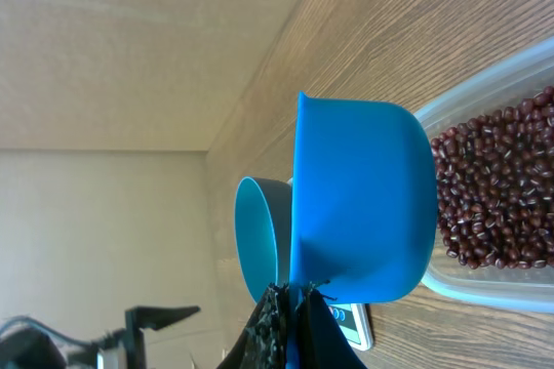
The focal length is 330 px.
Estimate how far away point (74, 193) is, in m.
0.96
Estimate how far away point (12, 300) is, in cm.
88.4
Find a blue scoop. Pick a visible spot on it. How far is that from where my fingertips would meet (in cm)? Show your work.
Where the fingertips would meet: pixel (300, 304), depth ≈ 9.5 cm
Blue scoop: pixel (363, 182), depth ≈ 9.4 cm
Ahead = object depth − fingertip depth = 9.4 − 9.5 = -0.1 cm
Right of the fingertips ≈ 1.8 cm
Down from the fingertips ≈ -3.5 cm
Total distance = √(ahead² + right² + down²) = √((-0.1)² + 1.8² + (-3.5)²) = 3.9 cm
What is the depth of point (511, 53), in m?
0.22
